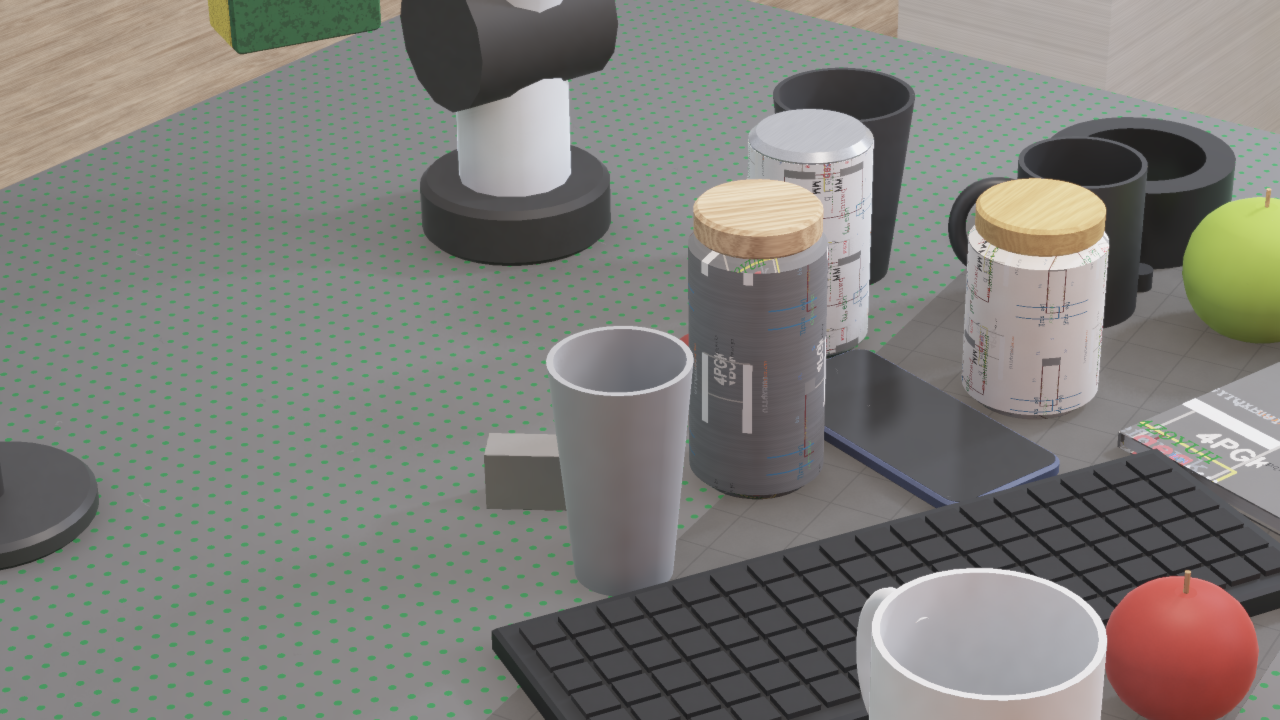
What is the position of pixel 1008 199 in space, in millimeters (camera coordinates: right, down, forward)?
(187, -82, 1342)

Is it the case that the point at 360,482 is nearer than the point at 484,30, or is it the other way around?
the point at 360,482

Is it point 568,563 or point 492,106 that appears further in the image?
point 492,106

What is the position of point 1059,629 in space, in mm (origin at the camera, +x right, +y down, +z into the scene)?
(164, 106, 1033)

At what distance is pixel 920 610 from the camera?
1039 mm

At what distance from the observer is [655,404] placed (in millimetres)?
1168

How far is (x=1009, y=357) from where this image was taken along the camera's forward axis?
1.343 metres

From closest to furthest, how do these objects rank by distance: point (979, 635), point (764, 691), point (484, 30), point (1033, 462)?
point (979, 635)
point (764, 691)
point (1033, 462)
point (484, 30)

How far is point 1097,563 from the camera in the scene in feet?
3.973

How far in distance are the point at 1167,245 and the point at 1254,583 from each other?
0.350 meters

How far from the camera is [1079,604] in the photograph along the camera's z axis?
1.017 meters

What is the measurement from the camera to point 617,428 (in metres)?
1.170

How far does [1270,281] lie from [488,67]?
0.440 metres

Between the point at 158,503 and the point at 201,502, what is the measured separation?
0.021 metres

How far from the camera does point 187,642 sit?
1.195m

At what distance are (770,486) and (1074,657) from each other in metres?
0.284

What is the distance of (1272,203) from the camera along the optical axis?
1.411 meters

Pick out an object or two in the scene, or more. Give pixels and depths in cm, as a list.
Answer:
- keyboard (817, 592): 119.6 cm
- mug (980, 649): 105.5 cm
